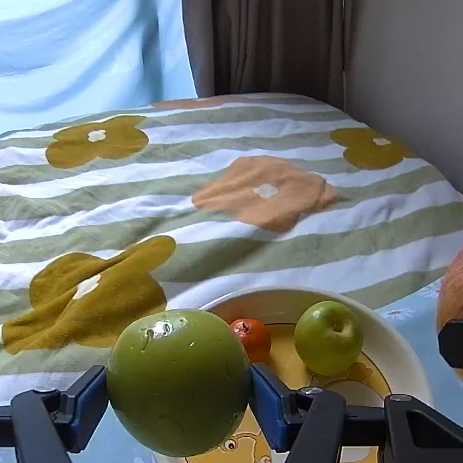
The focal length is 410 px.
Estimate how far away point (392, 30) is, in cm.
92.0
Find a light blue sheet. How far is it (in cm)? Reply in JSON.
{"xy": [71, 31], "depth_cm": 115.9}
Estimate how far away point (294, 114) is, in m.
1.073
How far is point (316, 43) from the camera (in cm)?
119.3
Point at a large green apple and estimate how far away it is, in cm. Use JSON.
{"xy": [177, 371], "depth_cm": 12.3}
